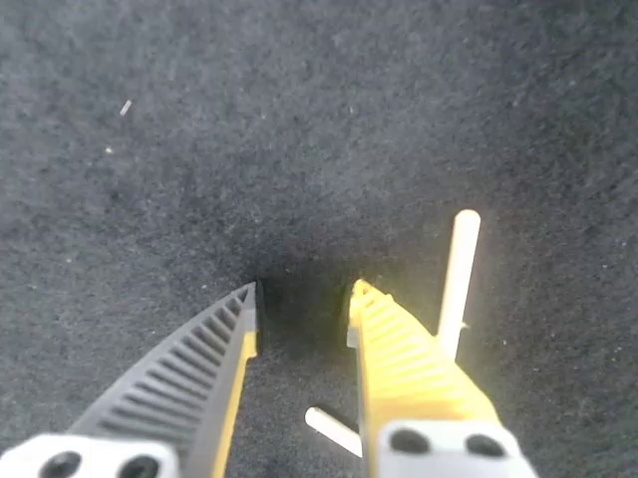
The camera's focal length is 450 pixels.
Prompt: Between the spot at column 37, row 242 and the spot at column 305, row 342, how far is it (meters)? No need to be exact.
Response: About 0.07 meters apart.

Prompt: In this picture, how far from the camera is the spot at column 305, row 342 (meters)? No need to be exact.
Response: Roughly 0.12 meters from the viewpoint.

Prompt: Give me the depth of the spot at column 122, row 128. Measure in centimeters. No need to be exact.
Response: That's 9 centimeters.

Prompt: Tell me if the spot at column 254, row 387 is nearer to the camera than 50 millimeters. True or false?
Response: false

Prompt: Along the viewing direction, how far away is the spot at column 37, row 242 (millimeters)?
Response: Roughly 105 millimeters from the viewpoint.

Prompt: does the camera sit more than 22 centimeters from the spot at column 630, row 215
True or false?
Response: false

